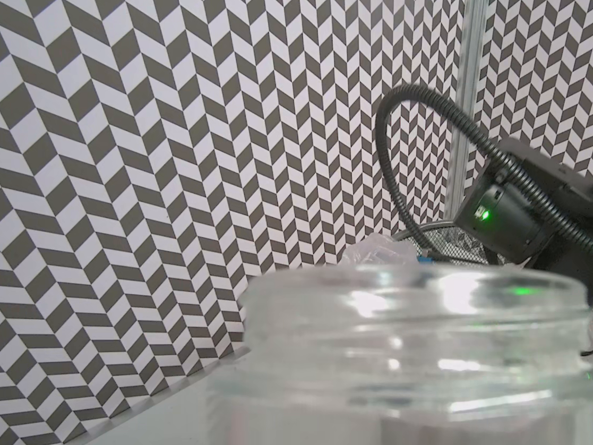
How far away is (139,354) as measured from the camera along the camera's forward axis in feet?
1.669

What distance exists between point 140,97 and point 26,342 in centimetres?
26.6

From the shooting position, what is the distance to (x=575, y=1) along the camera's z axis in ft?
1.746

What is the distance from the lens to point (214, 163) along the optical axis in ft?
1.611

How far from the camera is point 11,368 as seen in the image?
1.458ft

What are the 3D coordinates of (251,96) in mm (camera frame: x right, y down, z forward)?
(-46, -141, 492)

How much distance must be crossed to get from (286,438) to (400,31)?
2.070ft

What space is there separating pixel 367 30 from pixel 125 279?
44.8cm

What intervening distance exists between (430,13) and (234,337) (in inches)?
22.92

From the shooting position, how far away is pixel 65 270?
1.459 ft

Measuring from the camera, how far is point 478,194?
22.2 cm

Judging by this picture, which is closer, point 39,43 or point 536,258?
point 536,258

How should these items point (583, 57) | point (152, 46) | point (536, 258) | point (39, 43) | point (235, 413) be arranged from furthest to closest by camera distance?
1. point (583, 57)
2. point (152, 46)
3. point (39, 43)
4. point (536, 258)
5. point (235, 413)

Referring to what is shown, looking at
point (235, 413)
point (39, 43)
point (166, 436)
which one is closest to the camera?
point (235, 413)

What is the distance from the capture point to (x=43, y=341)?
45.2 cm

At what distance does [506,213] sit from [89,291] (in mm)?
443

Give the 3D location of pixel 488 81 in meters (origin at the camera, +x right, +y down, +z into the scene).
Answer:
(0.382, -0.266, 0.679)

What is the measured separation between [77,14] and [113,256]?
21.5cm

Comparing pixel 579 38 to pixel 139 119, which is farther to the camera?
pixel 579 38

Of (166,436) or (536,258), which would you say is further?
(166,436)

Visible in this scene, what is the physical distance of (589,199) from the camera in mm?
179

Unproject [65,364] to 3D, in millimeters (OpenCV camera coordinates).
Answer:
(-251, 154, 468)

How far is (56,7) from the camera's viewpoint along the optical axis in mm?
394
